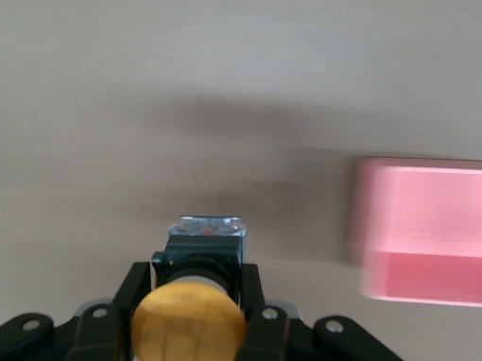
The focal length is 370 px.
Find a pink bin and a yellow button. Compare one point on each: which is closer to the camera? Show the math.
Pink bin: pixel (438, 222), depth ≈ 33.5 cm
Yellow button: pixel (188, 328), depth ≈ 11.3 cm
Comparison: 11.3 < 33.5
Answer: yellow button
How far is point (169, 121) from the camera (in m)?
0.336
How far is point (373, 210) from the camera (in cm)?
33.7
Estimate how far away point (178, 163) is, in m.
0.343
